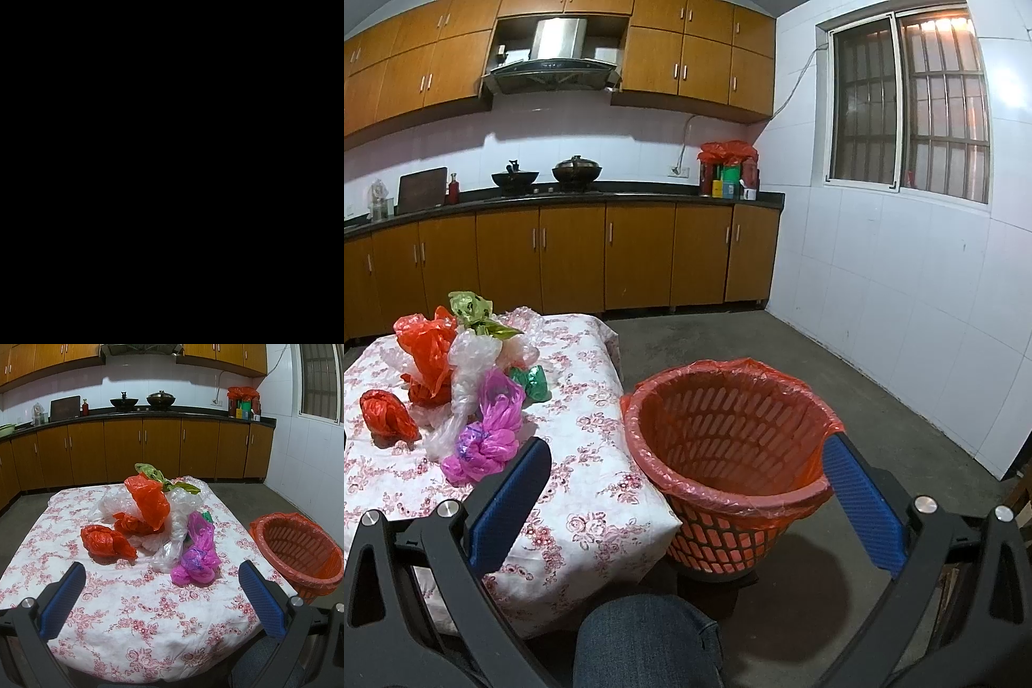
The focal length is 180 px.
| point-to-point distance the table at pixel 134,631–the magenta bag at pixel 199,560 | 15 centimetres |
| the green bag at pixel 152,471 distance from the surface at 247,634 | 40 centimetres |
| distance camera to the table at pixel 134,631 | 21 centimetres |
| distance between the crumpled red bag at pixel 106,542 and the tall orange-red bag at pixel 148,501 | 10 centimetres |
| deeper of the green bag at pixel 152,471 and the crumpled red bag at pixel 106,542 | the green bag |
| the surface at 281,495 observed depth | 188 centimetres |
